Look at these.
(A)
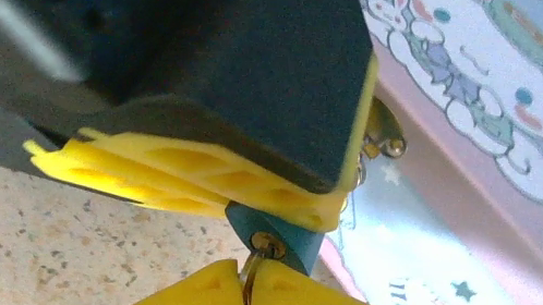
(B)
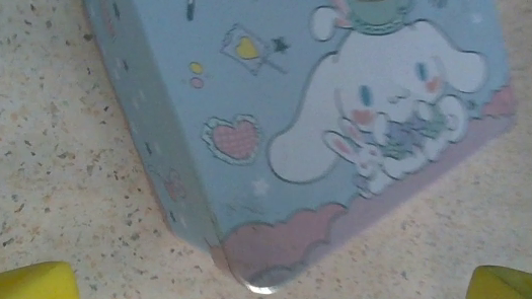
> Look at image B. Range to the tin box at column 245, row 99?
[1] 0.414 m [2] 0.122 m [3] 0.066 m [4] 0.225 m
2
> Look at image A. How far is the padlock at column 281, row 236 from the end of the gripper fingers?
0.014 m.
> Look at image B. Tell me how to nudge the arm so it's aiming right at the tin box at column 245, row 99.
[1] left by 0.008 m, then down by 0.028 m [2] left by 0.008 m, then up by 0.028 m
2
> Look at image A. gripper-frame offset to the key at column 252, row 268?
Right by 0.000 m, then up by 0.008 m, then back by 0.003 m.
